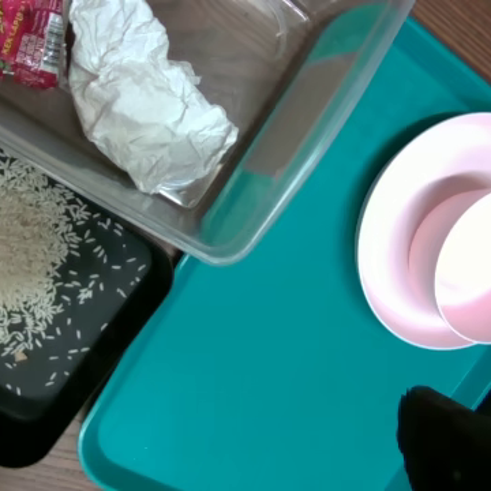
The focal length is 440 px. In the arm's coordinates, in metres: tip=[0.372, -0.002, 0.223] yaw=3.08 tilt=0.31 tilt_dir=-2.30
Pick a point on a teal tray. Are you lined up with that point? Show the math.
Teal tray: at (265, 374)
Going straight down, the gripper lands at: (127, 226)
Gap right in the picture ≈ 0.109 m
Gap up in the picture ≈ -0.125 m
Picture right, in the arm's axes = (cos(yaw), sin(yaw)) = (cos(3.08), sin(3.08)) = (-0.998, 0.062)
Picture up, in the arm's axes = (-sin(yaw), cos(yaw)) = (-0.062, -0.998)
Move = gap right × picture right + gap up × picture up = 0.109 × (-0.998, 0.062) + (-0.125) × (-0.062, -0.998) = (-0.101, 0.132) m
Target = tip + move = (0.372, -0.002) + (-0.101, 0.132) = (0.271, 0.130) m
Length of the move = √((-0.101)² + 0.132²) = 0.166 m
Lined up (within 0.02 m)? 0.166 ≥ 0.02, so no
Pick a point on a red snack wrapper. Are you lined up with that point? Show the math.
Red snack wrapper: at (11, 36)
Going straight down, the gripper lands at: (127, 226)
Gap right in the picture ≈ -0.065 m
Gap up in the picture ≈ 0.118 m
Picture right, in the arm's axes = (cos(yaw), sin(yaw)) = (cos(3.08), sin(3.08)) = (-0.998, 0.062)
Picture up, in the arm's axes = (-sin(yaw), cos(yaw)) = (-0.062, -0.998)
Move = gap right × picture right + gap up × picture up = -0.065 × (-0.998, 0.062) + 0.118 × (-0.062, -0.998) = (0.058, -0.122) m
Target = tip + move = (0.372, -0.002) + (0.058, -0.122) = (0.430, -0.124) m
Length of the move = √(0.058² + (-0.122)²) = 0.135 m
Lined up (within 0.02 m)? 0.135 ≥ 0.02, so no
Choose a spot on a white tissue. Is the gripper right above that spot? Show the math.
White tissue: at (153, 124)
Going straight down, the gripper lands at: (127, 226)
Gap right in the picture ≈ 0.014 m
Gap up in the picture ≈ 0.068 m
Picture right, in the arm's axes = (cos(yaw), sin(yaw)) = (cos(3.08), sin(3.08)) = (-0.998, 0.062)
Picture up, in the arm's axes = (-sin(yaw), cos(yaw)) = (-0.062, -0.998)
Move = gap right × picture right + gap up × picture up = 0.014 × (-0.998, 0.062) + 0.068 × (-0.062, -0.998) = (-0.018, -0.067) m
Target = tip + move = (0.372, -0.002) + (-0.018, -0.067) = (0.354, -0.069) m
Length of the move = √((-0.018)² + (-0.067)²) = 0.069 m
Lined up (within 0.02 m)? 0.069 ≥ 0.02, so no
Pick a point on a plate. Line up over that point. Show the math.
Plate: at (483, 150)
Going straight down, the gripper lands at: (127, 226)
Gap right in the picture ≈ 0.273 m
Gap up in the picture ≈ 0.055 m
Picture right, in the arm's axes = (cos(yaw), sin(yaw)) = (cos(3.08), sin(3.08)) = (-0.998, 0.062)
Picture up, in the arm's axes = (-sin(yaw), cos(yaw)) = (-0.062, -0.998)
Move = gap right × picture right + gap up × picture up = 0.273 × (-0.998, 0.062) + 0.055 × (-0.062, -0.998) = (-0.276, -0.038) m
Target = tip + move = (0.372, -0.002) + (-0.276, -0.038) = (0.096, -0.040) m
Length of the move = √((-0.276)² + (-0.038)²) = 0.279 m
Lined up already (within 0.02 m)? 0.279 ≥ 0.02, so no
